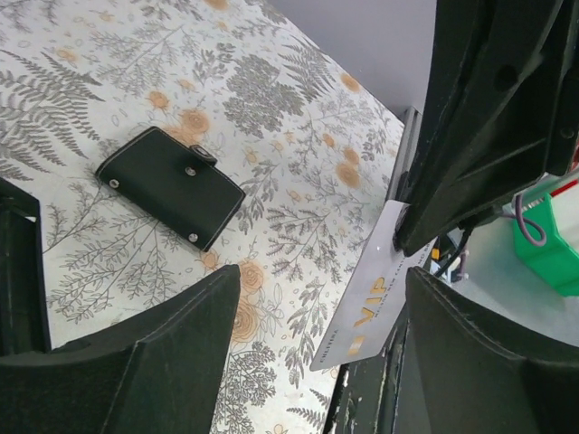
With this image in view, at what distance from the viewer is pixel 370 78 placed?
2.322 ft

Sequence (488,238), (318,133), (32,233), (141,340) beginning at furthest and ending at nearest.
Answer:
(488,238)
(318,133)
(32,233)
(141,340)

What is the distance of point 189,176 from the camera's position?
35.1 centimetres

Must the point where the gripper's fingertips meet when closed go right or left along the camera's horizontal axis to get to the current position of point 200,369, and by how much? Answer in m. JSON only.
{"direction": "left", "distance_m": 0.036}

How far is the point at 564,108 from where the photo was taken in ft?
0.49

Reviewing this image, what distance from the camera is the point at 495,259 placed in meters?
0.61

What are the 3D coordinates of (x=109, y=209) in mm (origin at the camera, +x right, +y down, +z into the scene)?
(-138, -6, 313)

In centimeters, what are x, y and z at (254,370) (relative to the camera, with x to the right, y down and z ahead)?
(-2.7, 12.1, 30.8)

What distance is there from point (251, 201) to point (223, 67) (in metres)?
0.19

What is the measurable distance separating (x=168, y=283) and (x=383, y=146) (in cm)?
40.7

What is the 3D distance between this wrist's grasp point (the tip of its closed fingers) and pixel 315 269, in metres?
0.25

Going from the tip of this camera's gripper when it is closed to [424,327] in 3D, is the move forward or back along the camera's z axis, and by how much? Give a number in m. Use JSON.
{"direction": "back", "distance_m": 0.035}

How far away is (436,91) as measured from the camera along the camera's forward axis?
0.16 meters

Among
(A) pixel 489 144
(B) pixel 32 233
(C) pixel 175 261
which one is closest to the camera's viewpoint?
(A) pixel 489 144

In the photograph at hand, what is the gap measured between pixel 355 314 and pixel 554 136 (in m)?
0.12

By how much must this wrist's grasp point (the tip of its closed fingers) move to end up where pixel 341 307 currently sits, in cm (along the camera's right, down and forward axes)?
(0.9, 1.8, 1.6)

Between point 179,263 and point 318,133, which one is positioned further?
point 318,133

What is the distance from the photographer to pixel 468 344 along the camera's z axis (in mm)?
79

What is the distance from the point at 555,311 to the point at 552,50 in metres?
0.67

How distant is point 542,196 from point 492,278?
213mm

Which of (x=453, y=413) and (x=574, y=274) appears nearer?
(x=453, y=413)

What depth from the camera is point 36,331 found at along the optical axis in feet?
0.72

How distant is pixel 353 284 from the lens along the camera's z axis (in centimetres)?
16.1

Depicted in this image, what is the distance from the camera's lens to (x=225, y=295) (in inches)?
5.11

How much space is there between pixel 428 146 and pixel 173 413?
0.13m

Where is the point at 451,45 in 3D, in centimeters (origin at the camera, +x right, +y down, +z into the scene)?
(6.5, -6.9, 15.0)

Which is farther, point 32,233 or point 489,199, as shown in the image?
point 32,233
